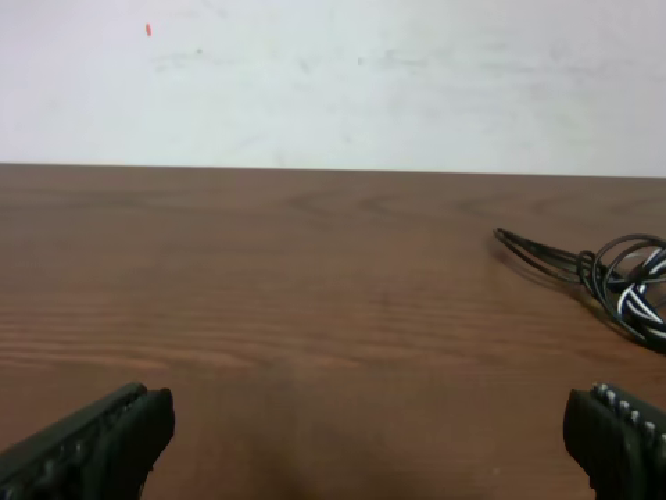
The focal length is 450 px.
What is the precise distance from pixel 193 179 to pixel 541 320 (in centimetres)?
44.2

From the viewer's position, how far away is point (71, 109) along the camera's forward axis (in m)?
0.585

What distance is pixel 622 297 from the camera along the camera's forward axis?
0.346 m

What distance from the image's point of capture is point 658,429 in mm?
68

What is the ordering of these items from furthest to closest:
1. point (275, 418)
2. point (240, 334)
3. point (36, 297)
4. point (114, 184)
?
point (114, 184) → point (36, 297) → point (240, 334) → point (275, 418)

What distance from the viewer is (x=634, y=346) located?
1.091ft

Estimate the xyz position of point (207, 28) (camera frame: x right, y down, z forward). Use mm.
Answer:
(-143, -255, 531)

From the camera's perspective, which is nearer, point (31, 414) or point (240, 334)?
point (31, 414)

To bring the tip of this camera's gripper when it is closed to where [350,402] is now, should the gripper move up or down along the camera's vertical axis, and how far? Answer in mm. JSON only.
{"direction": "down", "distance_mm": 66}

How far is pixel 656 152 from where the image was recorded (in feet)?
1.953

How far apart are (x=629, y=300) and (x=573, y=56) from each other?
34.2 centimetres

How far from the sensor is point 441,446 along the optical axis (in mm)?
267

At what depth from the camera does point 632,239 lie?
0.463m

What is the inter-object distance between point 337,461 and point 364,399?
0.047 m

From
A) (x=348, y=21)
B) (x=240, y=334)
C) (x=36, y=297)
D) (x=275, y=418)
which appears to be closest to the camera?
(x=275, y=418)

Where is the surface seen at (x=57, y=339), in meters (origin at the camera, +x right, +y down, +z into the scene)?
(-0.202, 0.066, 0.349)

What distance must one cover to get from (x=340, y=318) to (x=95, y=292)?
20.9 cm

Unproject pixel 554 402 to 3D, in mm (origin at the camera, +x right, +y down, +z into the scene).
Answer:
(150, 103, 291)

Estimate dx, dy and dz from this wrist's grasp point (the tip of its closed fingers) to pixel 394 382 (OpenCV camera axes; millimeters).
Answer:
(36, 58, 215)

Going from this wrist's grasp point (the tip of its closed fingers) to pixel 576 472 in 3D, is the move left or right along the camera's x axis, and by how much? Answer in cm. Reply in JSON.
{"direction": "right", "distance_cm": 13.5}

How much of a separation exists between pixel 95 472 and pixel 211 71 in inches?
21.65

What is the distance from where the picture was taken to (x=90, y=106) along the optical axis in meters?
0.582

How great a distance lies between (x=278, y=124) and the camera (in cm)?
58.9

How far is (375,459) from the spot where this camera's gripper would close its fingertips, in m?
0.190

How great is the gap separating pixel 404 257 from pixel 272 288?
0.430 feet

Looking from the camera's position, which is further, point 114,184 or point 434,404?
point 114,184
